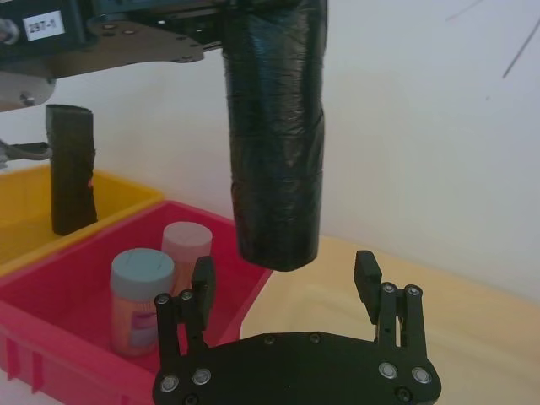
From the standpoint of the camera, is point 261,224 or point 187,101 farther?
point 187,101

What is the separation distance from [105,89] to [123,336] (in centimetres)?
36.4

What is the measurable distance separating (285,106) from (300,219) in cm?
5.0

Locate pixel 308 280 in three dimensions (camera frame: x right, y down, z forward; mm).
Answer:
(48, 103, 437)

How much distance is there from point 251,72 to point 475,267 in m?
0.412

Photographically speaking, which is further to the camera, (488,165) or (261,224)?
(488,165)

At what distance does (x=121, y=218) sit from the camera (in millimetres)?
369

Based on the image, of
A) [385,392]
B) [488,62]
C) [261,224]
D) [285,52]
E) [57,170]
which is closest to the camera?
[385,392]

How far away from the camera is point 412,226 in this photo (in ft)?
1.392

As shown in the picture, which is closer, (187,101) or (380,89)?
(380,89)

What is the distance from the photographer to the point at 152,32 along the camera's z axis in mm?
136

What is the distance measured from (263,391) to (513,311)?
41.0 centimetres

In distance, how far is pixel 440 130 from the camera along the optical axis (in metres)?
0.383

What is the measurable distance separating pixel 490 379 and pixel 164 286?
361 mm

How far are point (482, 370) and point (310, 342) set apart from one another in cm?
36.8

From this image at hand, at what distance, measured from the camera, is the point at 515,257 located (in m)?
0.401

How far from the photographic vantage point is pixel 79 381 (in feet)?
0.731

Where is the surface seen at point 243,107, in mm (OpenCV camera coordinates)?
(-12, -40, 140)

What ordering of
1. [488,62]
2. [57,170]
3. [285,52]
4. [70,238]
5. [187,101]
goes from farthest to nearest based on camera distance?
[187,101] → [57,170] → [488,62] → [70,238] → [285,52]

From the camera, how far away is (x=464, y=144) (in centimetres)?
38.1

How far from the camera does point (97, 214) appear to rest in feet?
1.496

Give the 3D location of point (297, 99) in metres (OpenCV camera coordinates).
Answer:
(0.010, -0.042, 0.135)

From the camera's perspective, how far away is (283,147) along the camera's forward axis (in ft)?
0.457
